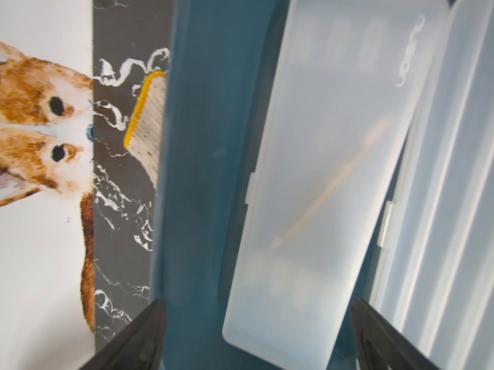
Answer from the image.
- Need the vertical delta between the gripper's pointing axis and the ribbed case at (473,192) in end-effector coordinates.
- 1.7 inches up
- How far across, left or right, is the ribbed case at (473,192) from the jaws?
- 3.9 inches right
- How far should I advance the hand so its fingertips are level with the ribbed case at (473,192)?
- 1.0 inches
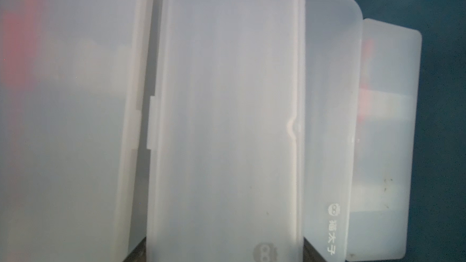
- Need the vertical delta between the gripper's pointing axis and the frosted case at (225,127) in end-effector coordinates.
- 2.3 inches up
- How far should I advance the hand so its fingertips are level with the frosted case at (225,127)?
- 0.6 inches
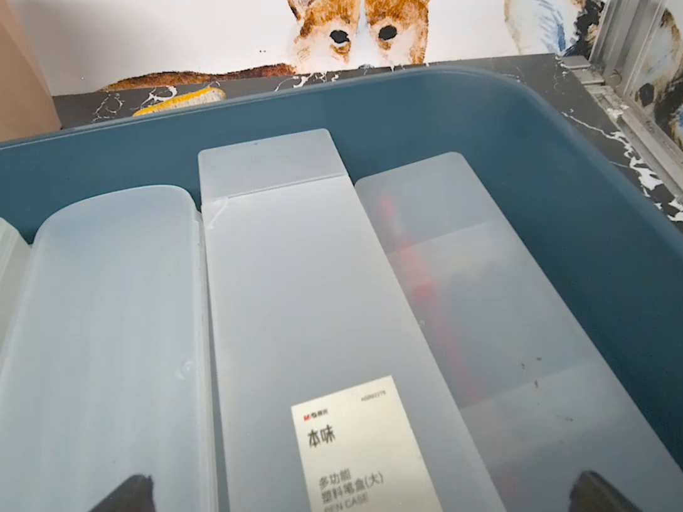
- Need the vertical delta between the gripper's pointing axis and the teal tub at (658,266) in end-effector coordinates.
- 0.7 inches up
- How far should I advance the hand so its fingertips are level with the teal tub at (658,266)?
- 2.7 inches
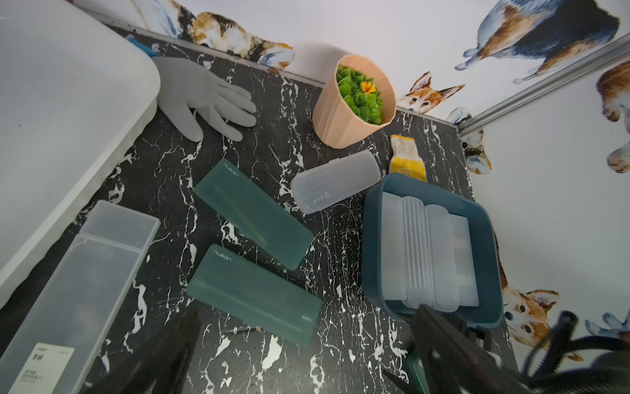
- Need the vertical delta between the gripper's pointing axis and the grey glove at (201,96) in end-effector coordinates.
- 2.3 inches up
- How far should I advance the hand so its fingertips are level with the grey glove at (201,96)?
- 12.8 inches
